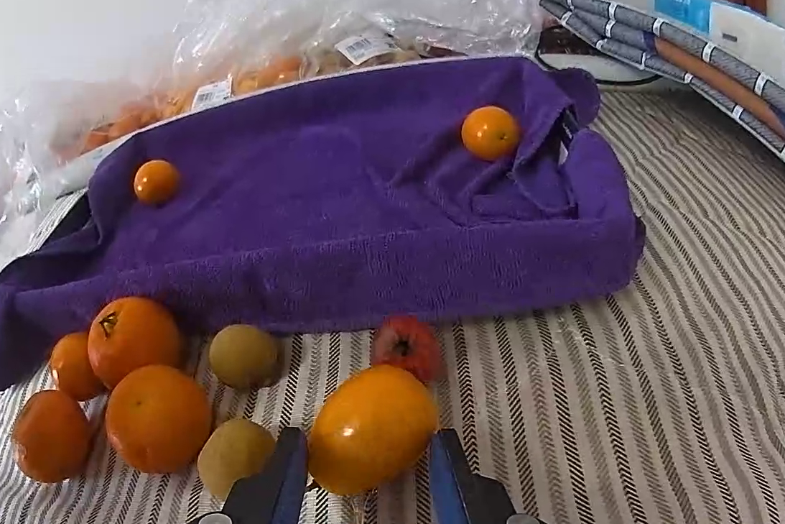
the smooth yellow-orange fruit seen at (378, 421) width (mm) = 39
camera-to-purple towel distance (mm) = 228
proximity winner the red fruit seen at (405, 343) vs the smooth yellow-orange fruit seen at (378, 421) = smooth yellow-orange fruit
